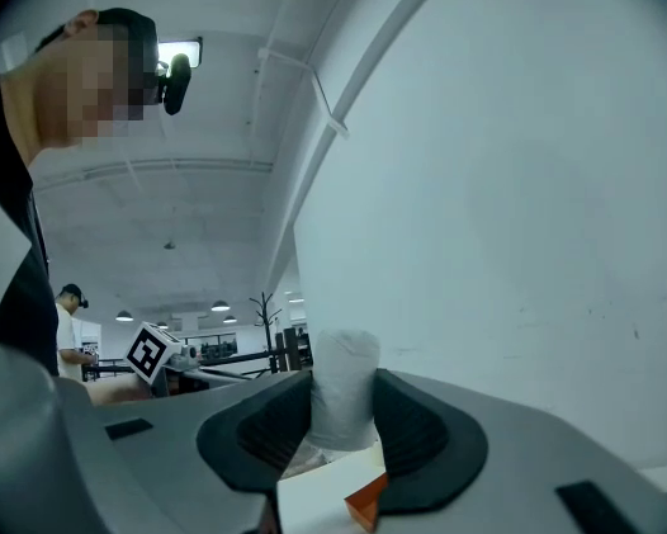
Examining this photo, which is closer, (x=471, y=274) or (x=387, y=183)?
(x=471, y=274)

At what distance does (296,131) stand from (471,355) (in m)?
2.000

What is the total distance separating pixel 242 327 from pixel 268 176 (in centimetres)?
468.0

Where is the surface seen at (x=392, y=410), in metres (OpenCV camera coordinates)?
(0.030, 0.075, 0.082)

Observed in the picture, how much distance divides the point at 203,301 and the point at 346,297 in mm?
6204

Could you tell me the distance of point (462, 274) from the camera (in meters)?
0.384

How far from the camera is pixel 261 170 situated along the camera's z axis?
248.0 centimetres

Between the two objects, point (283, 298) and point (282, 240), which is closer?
point (282, 240)

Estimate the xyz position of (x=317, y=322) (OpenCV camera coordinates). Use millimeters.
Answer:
(-111, 385, 1280)

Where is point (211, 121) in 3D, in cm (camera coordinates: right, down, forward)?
(-142.0, -169.2, 171.6)

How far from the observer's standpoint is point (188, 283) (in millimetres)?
5147

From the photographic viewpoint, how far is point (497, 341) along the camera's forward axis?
0.978 feet

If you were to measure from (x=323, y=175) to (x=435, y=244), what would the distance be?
881mm

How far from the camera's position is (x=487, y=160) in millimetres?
309

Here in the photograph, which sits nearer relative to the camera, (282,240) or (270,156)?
(282,240)

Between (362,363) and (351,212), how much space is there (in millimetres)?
791

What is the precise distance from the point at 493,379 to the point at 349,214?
2.566 ft

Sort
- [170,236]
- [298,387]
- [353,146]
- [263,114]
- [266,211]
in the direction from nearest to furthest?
1. [298,387]
2. [353,146]
3. [263,114]
4. [266,211]
5. [170,236]

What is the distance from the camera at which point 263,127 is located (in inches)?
75.58

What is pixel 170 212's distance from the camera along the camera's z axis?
114.90 inches

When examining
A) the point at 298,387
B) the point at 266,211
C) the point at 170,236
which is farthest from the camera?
the point at 170,236

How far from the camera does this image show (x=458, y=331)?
38.6cm

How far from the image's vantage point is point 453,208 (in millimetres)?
400
